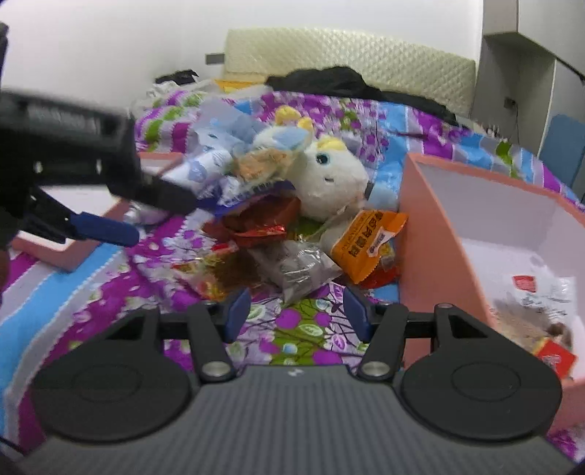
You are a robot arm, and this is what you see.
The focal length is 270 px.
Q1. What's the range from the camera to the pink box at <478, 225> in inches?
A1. 14.5 in

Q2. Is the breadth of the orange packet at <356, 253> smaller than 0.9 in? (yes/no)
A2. no

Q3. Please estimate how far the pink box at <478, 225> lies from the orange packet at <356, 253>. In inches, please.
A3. 9.7 in

